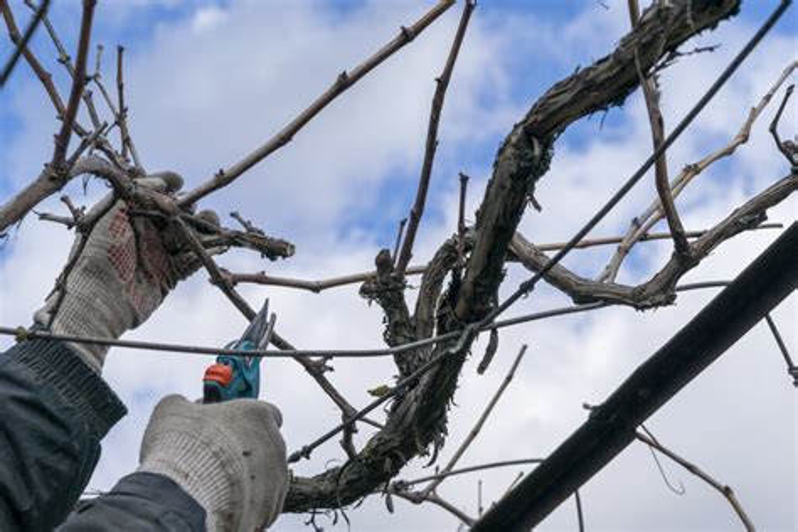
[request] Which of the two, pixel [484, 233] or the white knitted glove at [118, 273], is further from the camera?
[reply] the white knitted glove at [118, 273]
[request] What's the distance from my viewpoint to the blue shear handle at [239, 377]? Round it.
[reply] around 1.5 m
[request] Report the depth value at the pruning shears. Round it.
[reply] around 1.5 m
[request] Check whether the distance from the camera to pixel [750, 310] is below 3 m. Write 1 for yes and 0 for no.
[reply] 1
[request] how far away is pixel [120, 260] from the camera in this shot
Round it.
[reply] around 1.6 m
